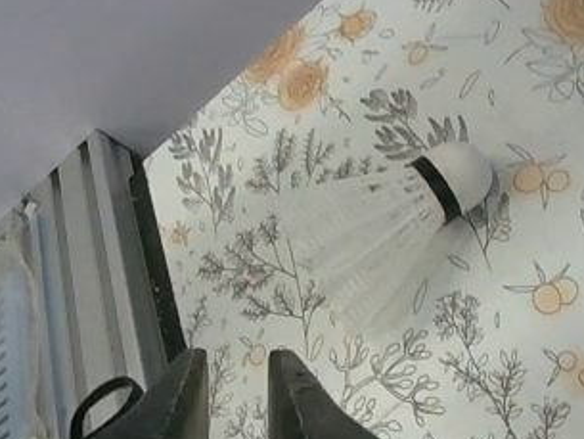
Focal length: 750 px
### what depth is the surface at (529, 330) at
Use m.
~0.251 m

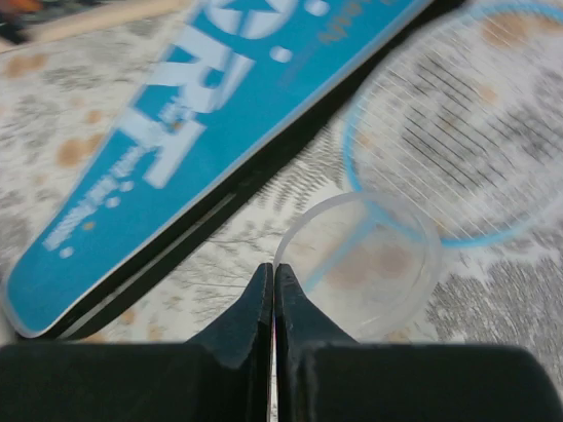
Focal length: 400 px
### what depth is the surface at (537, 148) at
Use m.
~0.347 m

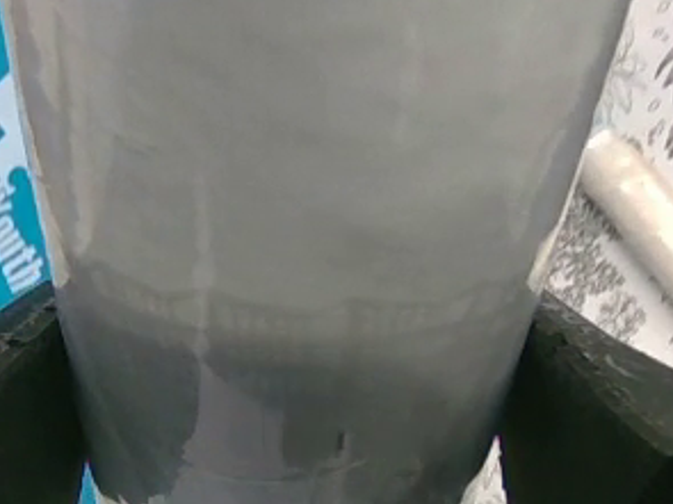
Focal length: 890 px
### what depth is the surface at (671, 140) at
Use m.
~0.374 m

